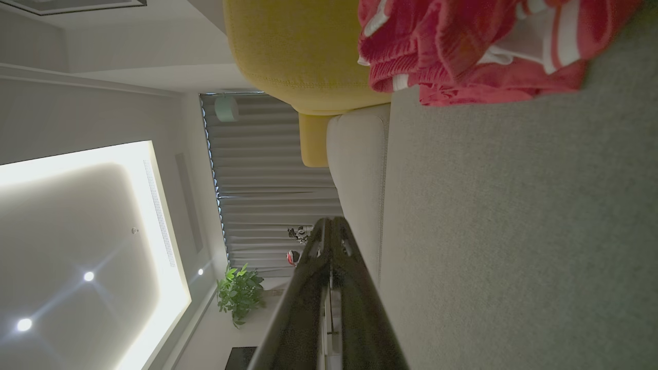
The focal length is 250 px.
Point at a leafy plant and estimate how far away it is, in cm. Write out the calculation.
Position in the image: (239, 292)
Edges: (221, 311), (257, 274)
Size in the image = √((257 − 221)² + (311 − 274)²) = 52 px
Real size ≈ 69.9 cm
Distance from the camera = focal length × real size / size in the image = 250 × 69.9 / 52 = 336.1 cm
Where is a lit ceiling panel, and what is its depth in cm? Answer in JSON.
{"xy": [77, 230], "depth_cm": 200.2}
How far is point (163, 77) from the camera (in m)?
2.097
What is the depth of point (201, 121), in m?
3.635
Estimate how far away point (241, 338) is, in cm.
323.2
